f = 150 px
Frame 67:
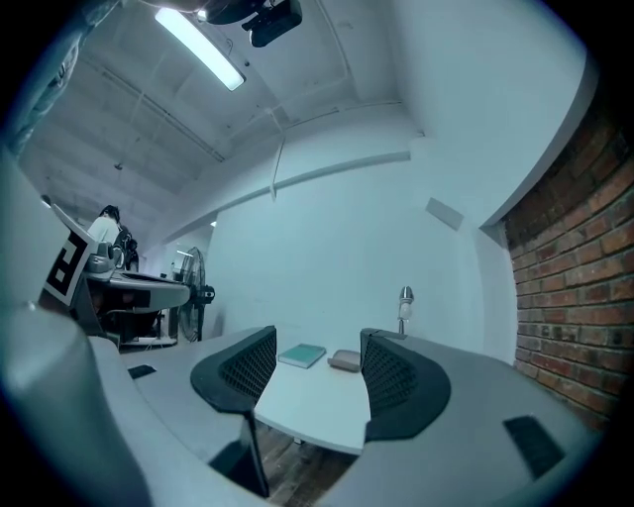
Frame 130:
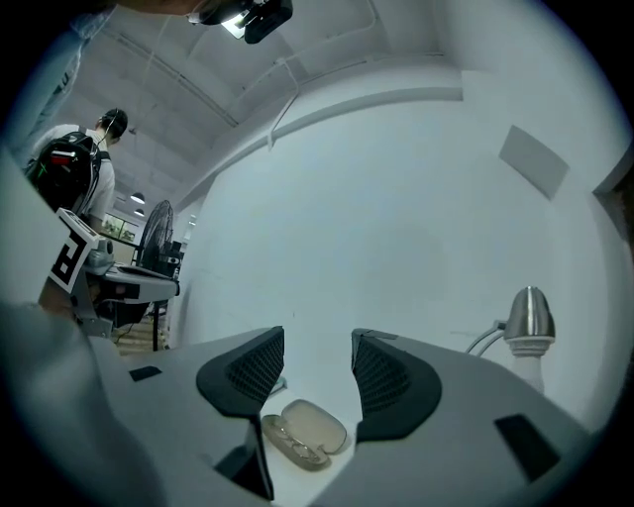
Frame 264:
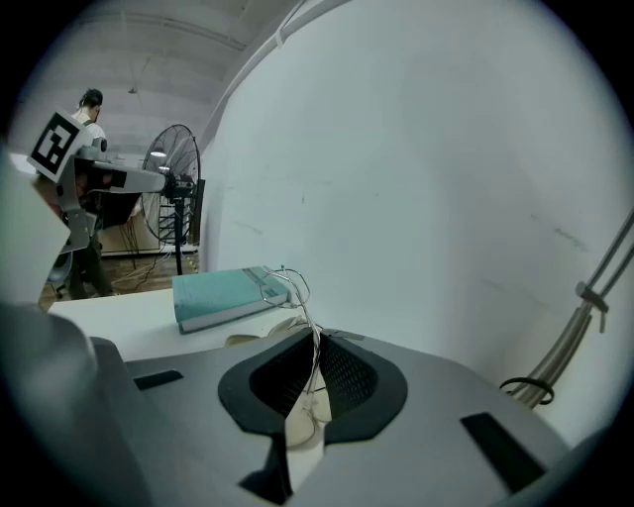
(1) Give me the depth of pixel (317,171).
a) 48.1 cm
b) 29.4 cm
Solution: b
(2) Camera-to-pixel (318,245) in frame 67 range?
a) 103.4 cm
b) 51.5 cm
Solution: a
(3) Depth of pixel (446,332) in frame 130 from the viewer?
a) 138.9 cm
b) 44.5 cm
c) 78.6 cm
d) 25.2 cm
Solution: d
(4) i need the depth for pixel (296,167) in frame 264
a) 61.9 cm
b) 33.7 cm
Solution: b
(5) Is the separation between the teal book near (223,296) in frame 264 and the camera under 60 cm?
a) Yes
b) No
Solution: a
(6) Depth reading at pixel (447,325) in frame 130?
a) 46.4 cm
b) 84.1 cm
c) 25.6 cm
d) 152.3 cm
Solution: c
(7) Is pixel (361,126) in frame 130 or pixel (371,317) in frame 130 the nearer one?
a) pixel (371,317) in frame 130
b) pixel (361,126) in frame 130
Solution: a
